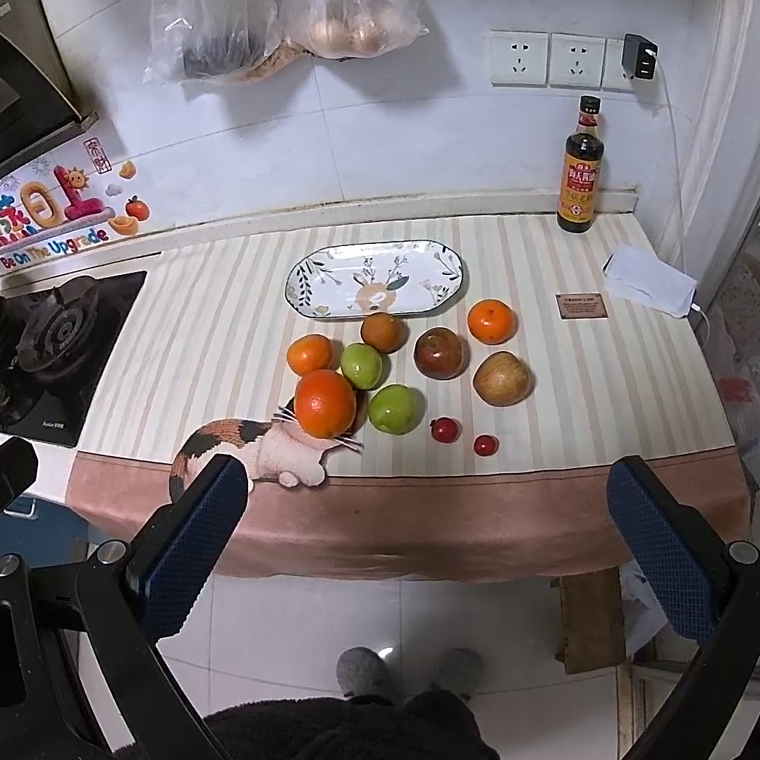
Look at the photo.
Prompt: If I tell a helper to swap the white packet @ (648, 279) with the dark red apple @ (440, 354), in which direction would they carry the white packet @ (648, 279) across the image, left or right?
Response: left

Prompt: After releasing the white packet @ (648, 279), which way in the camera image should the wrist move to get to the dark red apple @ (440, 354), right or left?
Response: left

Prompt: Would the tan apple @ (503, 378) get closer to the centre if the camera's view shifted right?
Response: yes

